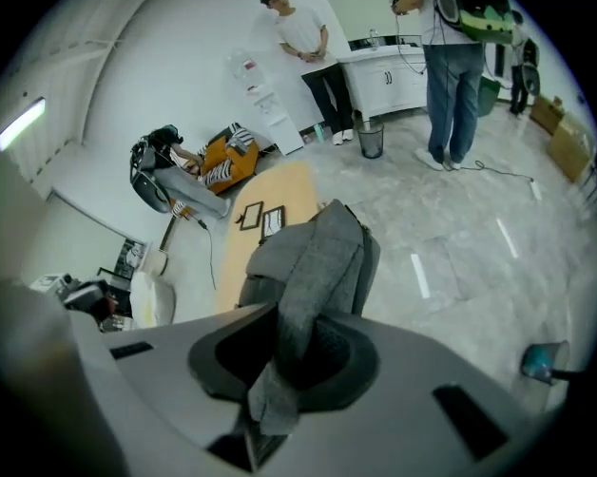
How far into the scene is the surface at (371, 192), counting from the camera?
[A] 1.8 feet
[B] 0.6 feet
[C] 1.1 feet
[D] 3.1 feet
D
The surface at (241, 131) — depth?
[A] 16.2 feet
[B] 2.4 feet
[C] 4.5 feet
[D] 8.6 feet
C
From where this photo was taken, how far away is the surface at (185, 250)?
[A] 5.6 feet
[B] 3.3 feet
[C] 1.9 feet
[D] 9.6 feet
A
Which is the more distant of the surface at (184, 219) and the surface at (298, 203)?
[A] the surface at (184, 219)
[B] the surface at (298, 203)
A
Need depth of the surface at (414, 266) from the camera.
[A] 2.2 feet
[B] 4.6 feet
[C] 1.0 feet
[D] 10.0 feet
A
